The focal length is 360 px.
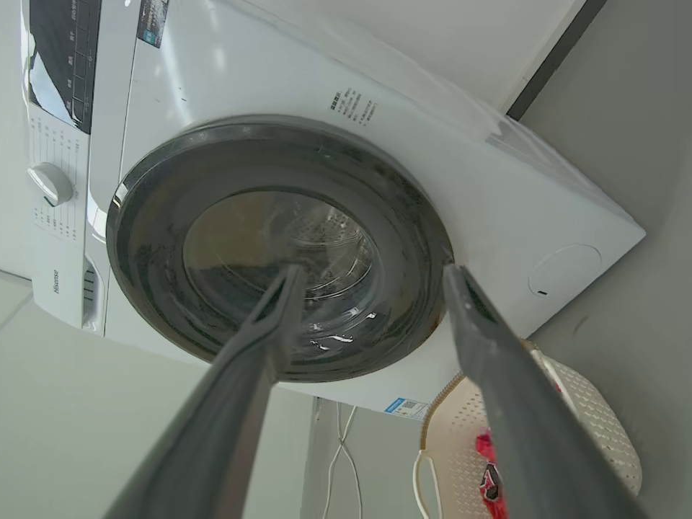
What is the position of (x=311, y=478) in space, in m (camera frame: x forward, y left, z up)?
(1.354, 0.133, -0.825)

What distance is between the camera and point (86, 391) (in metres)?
1.249

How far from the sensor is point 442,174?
43.8cm

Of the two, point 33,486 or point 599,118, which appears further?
point 33,486

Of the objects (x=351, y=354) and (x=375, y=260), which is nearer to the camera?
(x=375, y=260)

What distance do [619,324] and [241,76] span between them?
2.039ft

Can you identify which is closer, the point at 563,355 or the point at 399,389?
the point at 563,355

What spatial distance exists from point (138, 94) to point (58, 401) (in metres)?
1.258

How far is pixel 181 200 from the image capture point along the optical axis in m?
0.448

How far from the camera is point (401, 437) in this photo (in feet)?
3.228

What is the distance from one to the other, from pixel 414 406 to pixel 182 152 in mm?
684

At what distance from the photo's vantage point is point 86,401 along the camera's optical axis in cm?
123.2

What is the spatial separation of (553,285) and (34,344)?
1.608 meters

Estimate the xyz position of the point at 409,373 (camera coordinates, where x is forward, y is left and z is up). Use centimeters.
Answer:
(70.7, -12.5, -22.6)

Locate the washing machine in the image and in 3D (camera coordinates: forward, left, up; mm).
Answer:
(479, 187), at (447, -171, 93)

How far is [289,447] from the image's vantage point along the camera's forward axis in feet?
4.573

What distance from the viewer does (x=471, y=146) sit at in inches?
16.30

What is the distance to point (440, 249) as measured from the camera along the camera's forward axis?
1.512 feet
